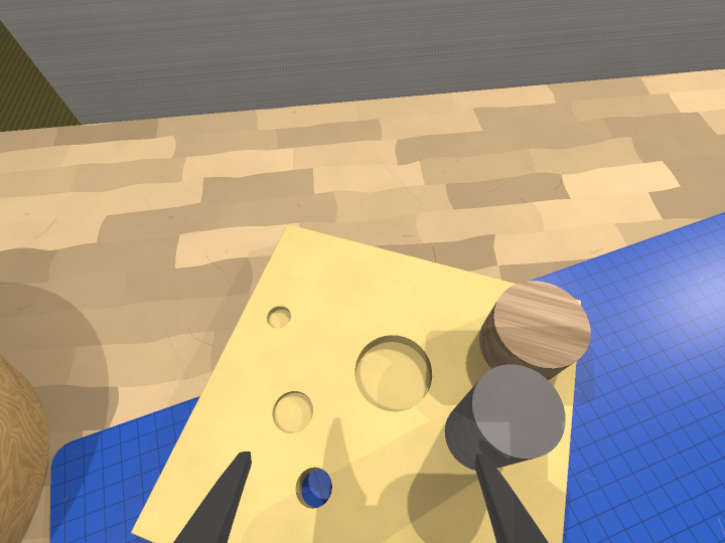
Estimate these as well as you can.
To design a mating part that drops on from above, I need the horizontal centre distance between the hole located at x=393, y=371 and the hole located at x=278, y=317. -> 7.3 centimeters.
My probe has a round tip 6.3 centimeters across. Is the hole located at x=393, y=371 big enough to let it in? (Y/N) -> N.
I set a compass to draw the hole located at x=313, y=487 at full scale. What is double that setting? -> 1.7 centimeters.
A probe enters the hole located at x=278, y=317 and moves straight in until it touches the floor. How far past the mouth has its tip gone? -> 0.5 centimeters.
